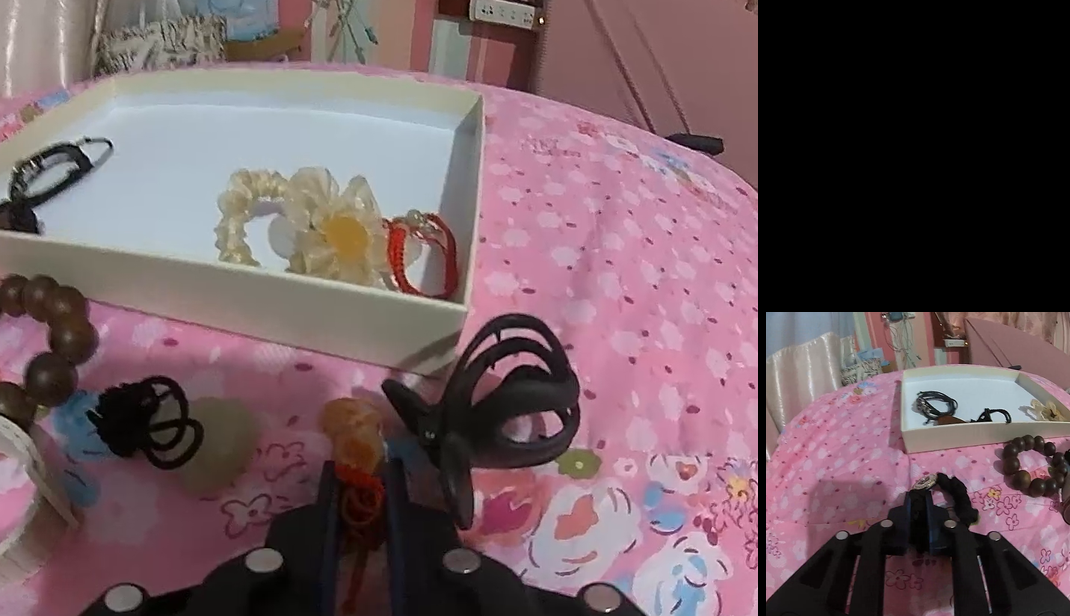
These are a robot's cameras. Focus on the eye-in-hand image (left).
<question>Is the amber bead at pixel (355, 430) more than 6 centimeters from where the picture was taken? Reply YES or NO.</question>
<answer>YES.</answer>
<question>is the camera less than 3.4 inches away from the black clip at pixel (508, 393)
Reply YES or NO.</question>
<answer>NO.</answer>
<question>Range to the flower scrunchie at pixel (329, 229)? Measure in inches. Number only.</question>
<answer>6.9</answer>
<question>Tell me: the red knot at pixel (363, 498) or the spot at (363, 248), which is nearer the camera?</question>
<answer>red knot at pixel (363, 498)</answer>
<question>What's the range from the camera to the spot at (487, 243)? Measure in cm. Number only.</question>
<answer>22.1</answer>
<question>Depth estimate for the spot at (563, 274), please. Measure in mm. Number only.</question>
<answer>204</answer>
